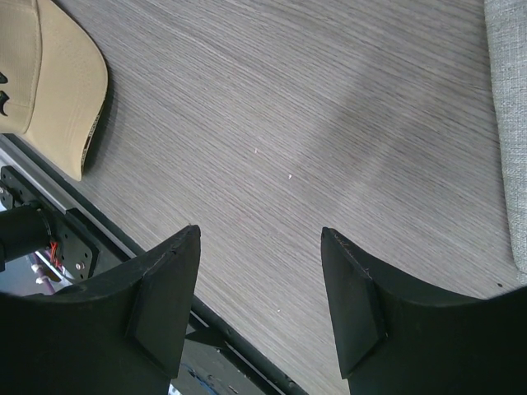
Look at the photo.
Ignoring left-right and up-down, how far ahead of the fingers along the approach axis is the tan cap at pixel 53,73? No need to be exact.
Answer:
8 inches
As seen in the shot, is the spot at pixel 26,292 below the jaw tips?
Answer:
Yes
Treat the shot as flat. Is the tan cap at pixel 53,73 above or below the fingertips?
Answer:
Above
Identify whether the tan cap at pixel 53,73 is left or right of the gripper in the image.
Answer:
Left
